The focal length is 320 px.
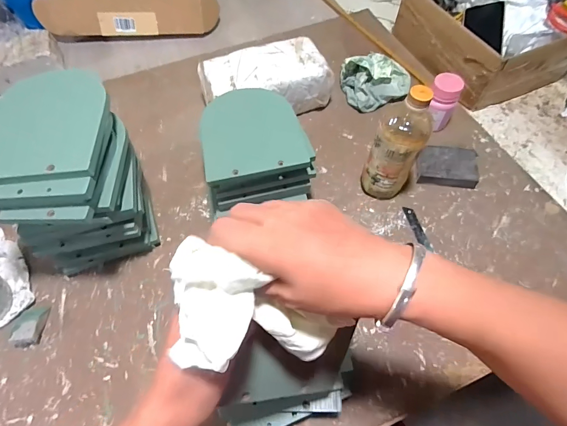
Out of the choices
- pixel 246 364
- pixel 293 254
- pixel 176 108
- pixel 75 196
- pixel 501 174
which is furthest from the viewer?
pixel 176 108

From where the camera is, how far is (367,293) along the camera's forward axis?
0.642ft

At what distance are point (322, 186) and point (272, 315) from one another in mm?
389

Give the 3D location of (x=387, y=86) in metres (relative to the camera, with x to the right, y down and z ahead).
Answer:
(0.219, -0.266, 0.681)

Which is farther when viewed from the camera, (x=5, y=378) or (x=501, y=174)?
(x=501, y=174)

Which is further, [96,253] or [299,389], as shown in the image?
[96,253]

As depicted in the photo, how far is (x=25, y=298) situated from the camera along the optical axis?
50.2 centimetres

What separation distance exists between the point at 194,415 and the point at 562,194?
2.312ft

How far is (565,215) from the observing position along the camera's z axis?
1.807 ft

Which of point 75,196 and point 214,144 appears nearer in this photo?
point 75,196

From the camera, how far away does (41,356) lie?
1.528ft

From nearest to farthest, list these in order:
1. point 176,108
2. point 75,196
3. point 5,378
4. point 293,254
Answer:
point 293,254 < point 75,196 < point 5,378 < point 176,108

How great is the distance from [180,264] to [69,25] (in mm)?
924

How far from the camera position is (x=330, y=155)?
0.629 meters

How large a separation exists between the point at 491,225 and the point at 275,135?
392 millimetres

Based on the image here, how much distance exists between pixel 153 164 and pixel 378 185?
16.51 inches

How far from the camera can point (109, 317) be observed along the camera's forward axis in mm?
489

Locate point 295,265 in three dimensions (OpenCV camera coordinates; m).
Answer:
(0.008, 0.032, 0.198)

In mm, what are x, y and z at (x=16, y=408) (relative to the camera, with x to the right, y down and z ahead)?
(-359, 262, 435)

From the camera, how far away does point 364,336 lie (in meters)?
0.461

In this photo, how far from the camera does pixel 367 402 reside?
1.385ft

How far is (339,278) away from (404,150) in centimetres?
32.1

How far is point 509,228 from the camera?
54.2 centimetres
